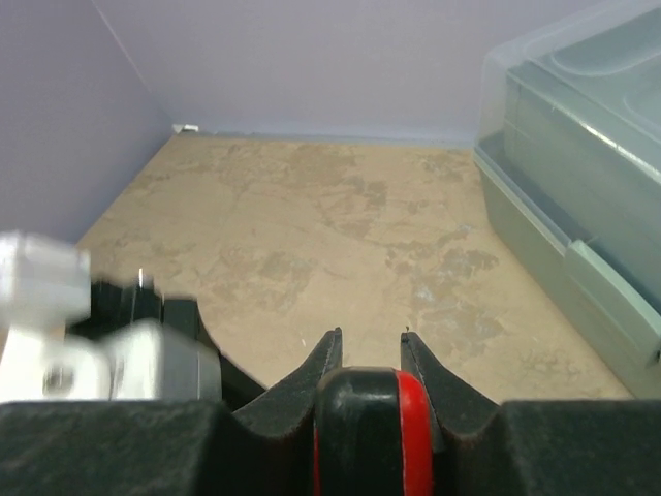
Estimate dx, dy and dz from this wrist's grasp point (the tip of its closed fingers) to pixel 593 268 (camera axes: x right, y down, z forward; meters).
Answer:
(0.168, -0.014, 0.146)

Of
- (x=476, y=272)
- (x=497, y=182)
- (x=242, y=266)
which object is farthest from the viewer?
(x=242, y=266)

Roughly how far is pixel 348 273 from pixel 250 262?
5.24 inches

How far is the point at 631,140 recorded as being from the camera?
25.8cm

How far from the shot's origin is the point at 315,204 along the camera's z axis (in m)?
0.613

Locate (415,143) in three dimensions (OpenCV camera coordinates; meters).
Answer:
(0.123, -0.151, 0.638)

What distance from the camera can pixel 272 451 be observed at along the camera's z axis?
0.045 meters

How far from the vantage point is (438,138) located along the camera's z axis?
0.634 metres

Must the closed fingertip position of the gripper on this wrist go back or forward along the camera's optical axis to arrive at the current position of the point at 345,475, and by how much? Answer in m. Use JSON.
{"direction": "back", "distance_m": 0.075}

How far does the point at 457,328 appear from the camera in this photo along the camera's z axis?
1.441ft

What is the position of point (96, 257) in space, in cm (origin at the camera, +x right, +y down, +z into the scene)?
(-32.8, 1.4, 67.0)

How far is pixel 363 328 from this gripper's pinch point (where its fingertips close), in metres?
0.330

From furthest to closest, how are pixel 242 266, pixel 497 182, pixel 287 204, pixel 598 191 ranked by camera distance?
pixel 287 204
pixel 242 266
pixel 497 182
pixel 598 191

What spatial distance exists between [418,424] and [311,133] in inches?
27.35

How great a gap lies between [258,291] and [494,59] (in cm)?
35.5

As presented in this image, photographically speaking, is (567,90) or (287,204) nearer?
(567,90)

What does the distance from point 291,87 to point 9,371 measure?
64.2cm

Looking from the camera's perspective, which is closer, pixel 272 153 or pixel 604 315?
pixel 604 315

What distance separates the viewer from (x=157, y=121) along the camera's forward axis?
84.7 cm

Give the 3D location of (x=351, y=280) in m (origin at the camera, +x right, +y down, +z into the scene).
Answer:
(0.025, 0.037, 0.515)

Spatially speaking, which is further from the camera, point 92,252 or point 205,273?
point 92,252

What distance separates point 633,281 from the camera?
28.9 centimetres

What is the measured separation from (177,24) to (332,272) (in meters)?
0.455

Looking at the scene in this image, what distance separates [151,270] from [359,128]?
1.182 feet

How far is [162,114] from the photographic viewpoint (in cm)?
85.6

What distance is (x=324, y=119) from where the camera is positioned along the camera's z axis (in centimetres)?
71.5

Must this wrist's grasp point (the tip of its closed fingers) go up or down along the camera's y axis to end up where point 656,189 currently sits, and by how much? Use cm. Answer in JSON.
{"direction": "up", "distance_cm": 6.2}
